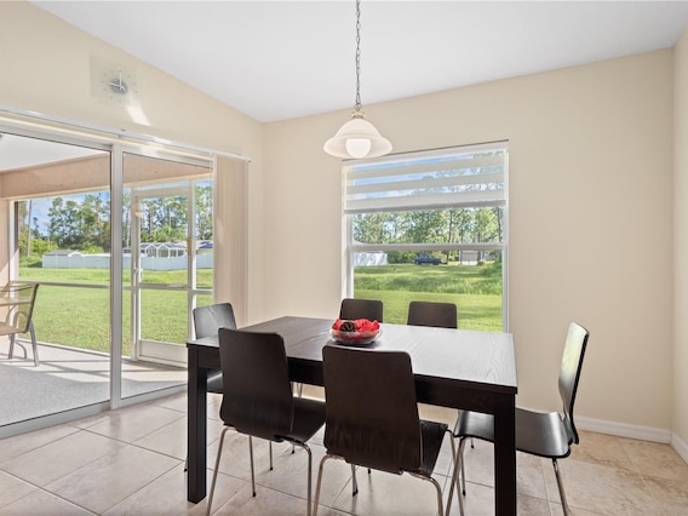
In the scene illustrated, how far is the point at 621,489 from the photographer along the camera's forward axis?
2101 mm

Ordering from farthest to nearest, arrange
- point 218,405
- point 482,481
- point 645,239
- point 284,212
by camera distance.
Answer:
point 284,212, point 218,405, point 645,239, point 482,481

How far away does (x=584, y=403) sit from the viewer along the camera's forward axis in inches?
113

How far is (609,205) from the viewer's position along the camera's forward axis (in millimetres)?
2795

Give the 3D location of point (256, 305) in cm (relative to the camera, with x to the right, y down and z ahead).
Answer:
(-95, 52, 411)

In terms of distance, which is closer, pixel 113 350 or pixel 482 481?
pixel 482 481

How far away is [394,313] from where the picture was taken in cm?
364

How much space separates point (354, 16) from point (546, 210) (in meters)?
2.01

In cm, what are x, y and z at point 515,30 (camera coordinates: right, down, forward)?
(114, -151, 252)

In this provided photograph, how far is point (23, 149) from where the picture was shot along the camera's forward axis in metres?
2.74

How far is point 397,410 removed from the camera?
144cm

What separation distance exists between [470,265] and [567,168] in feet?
3.49

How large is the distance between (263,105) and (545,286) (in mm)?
3081

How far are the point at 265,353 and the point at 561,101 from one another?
2897 millimetres

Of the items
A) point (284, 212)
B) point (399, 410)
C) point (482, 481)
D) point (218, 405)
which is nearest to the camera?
point (399, 410)

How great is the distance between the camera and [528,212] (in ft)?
10.0

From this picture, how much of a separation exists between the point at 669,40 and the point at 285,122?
3216 millimetres

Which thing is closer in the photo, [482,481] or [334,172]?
[482,481]

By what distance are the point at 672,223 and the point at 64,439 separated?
448 cm

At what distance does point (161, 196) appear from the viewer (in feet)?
11.7

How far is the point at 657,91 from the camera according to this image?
266 centimetres

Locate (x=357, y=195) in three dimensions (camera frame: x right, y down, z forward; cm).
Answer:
(14, -63, 381)

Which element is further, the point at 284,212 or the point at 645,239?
the point at 284,212
